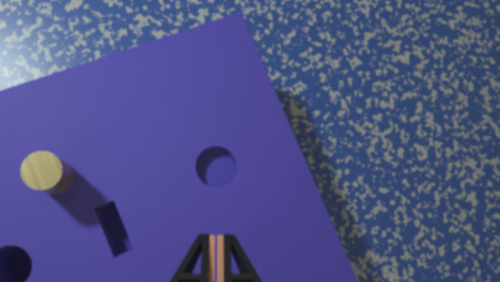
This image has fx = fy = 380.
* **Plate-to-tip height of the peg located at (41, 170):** 2.3 cm
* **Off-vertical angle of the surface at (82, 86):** 90 degrees
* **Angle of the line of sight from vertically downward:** 18 degrees
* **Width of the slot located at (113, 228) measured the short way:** 1.0 cm
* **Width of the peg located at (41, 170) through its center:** 1.7 cm
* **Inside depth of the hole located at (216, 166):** 0.7 cm
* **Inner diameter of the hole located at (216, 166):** 2.2 cm
